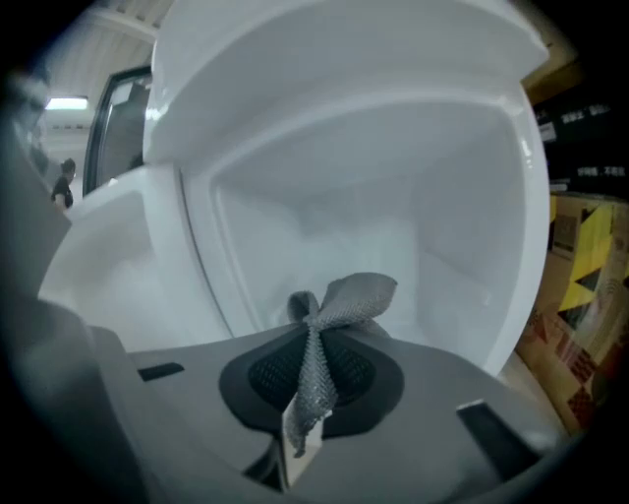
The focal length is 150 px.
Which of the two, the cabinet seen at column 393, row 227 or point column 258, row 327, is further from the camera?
the cabinet seen at column 393, row 227
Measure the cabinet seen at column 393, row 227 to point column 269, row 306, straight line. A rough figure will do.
210 mm
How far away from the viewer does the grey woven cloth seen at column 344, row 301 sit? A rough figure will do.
101 mm
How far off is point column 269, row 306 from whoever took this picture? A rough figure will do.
154 mm
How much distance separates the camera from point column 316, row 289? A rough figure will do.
264 mm
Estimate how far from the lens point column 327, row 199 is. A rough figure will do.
224 mm
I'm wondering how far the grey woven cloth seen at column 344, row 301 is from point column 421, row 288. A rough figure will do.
200 mm
